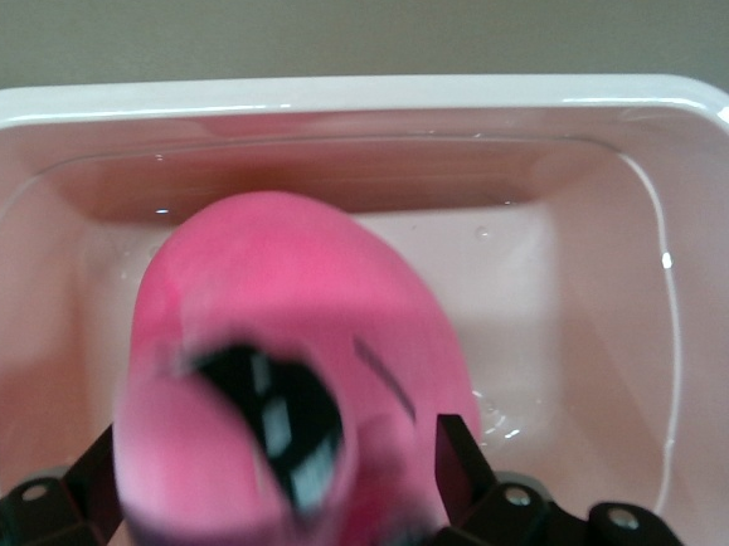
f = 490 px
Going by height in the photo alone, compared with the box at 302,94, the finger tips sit lower.
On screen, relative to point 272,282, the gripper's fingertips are lower.
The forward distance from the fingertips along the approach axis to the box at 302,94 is 0.8 cm.
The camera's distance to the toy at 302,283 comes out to 18.3 cm.
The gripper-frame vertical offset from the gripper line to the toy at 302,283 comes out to 4.3 cm up.
